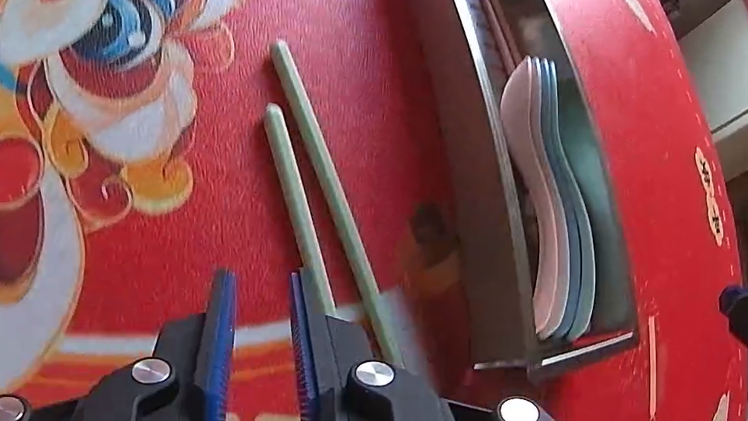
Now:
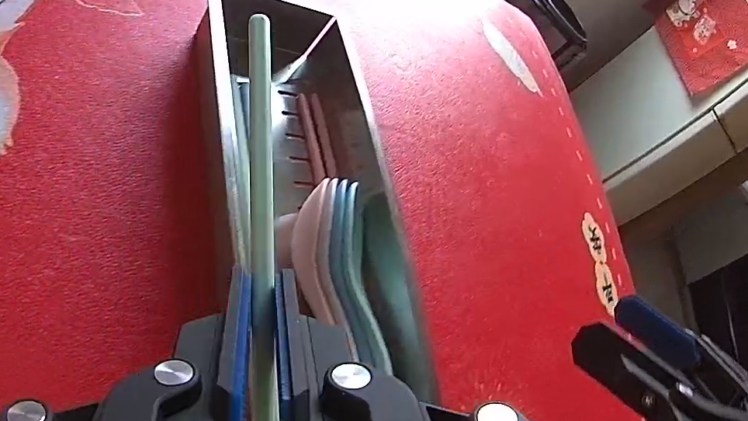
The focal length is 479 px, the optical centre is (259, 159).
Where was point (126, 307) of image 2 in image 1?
[371, 157]
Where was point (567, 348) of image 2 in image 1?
[689, 264]
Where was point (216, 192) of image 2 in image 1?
[440, 58]
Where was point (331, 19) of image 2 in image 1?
out of view
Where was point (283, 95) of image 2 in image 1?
out of view
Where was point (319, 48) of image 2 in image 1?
out of view
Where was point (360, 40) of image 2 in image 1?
out of view
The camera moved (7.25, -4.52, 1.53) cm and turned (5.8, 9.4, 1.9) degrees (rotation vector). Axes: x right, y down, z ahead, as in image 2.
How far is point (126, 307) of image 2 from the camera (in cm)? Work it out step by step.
Match in image 1: (371, 157)
Lens distortion: too large to triangulate
Depth by eye ≈ 19.5 cm
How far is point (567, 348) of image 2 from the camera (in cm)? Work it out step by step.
Match in image 1: (689, 264)
Lens distortion: too large to triangulate
Depth by eye ≈ 31.1 cm
